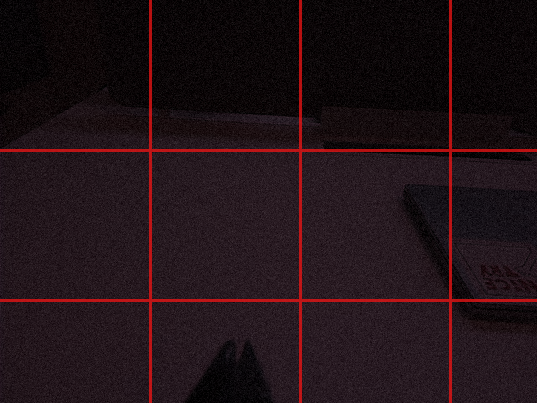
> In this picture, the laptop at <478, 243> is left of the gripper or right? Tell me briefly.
Going by the photo, right.
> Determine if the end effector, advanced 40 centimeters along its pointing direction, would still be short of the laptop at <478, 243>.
No
